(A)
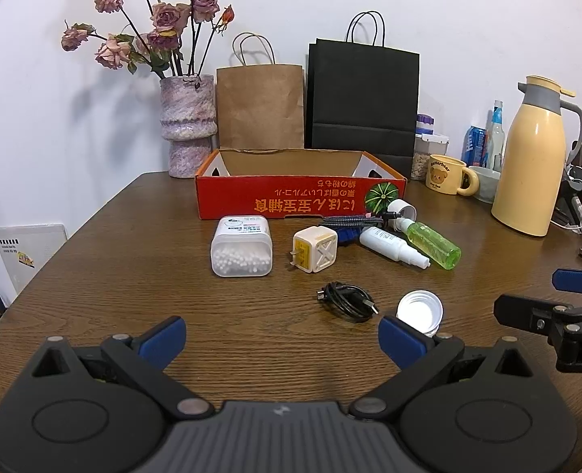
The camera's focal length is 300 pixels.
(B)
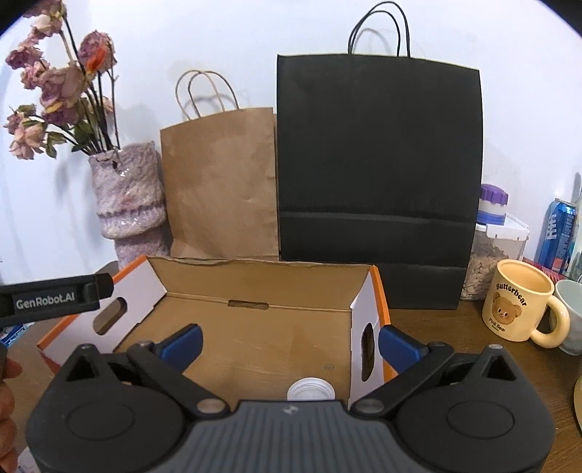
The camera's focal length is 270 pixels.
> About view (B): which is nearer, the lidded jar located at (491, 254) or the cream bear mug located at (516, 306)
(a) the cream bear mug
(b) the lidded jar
(a) the cream bear mug
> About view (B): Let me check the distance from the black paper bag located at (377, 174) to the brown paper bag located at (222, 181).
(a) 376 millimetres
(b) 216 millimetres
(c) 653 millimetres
(b) 216 millimetres
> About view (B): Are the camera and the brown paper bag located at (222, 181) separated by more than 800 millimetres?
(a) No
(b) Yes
(a) No
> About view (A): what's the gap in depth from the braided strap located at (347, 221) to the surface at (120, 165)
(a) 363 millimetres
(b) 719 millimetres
(a) 363 millimetres
